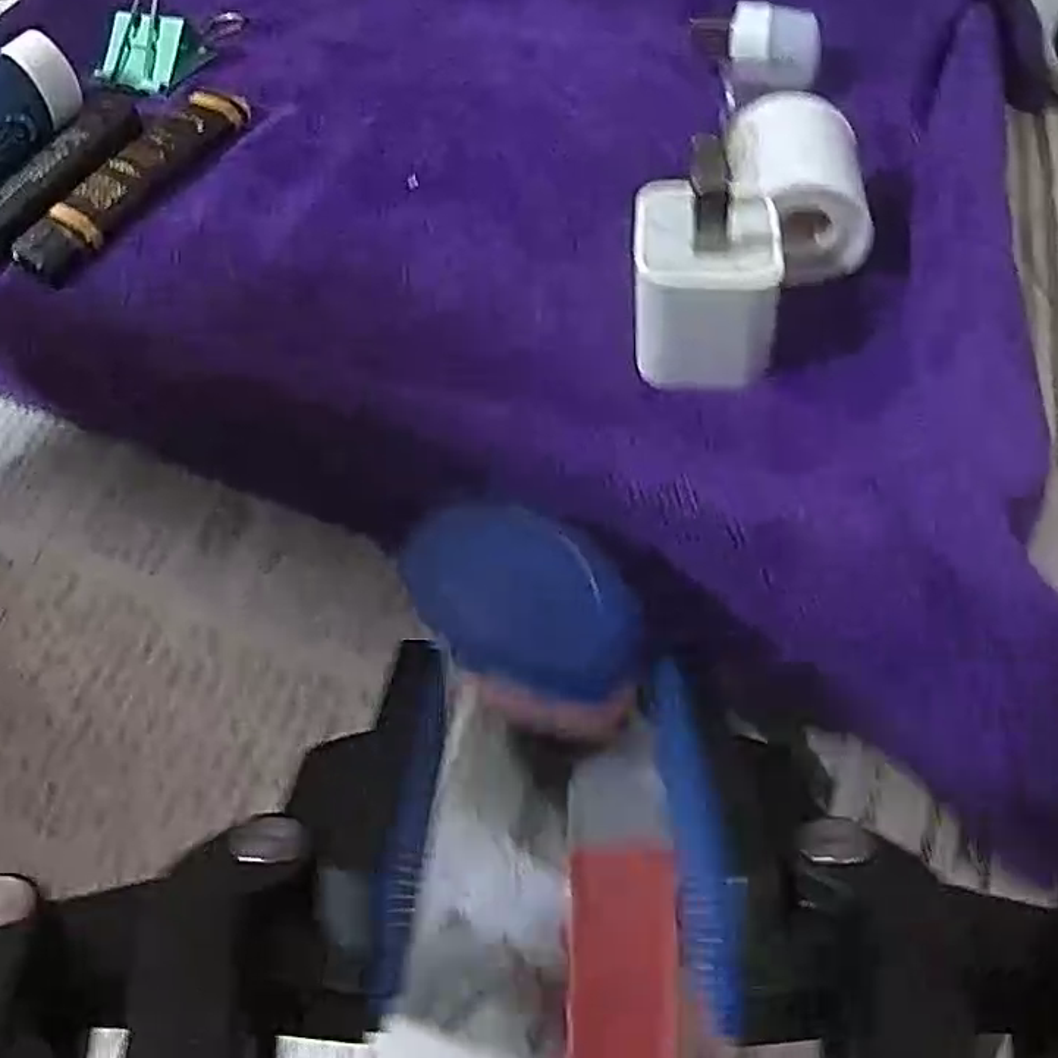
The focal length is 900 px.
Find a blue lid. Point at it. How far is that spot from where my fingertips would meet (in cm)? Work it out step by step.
Where the fingertips would meet: at (560, 690), depth ≈ 12.9 cm
Blue lid: at (512, 590), depth ≈ 12.0 cm
Forward = object depth − fingertip depth = 12.0 − 12.9 = -0.9 cm
Right of the fingertips ≈ -0.7 cm
Down from the fingertips ≈ -1.7 cm
Straight-line distance = √(forward² + right² + down²) = √((-0.9)² + (-0.7)² + (-1.7)²) = 2.0 cm
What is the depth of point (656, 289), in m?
0.155
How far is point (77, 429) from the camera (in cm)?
18.5
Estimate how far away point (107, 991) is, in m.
0.064
